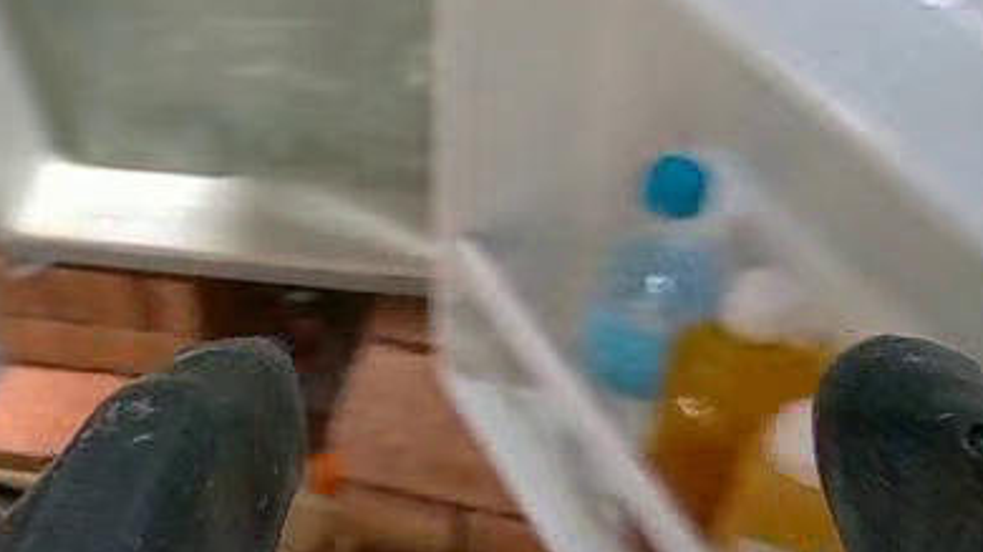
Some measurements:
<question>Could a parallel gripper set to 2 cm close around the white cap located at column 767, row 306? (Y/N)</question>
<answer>N</answer>
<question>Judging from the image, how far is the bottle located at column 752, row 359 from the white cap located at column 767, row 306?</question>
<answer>2.2 cm</answer>
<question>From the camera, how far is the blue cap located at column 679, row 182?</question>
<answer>41.5 cm</answer>
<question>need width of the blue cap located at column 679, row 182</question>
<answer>2.6 cm</answer>
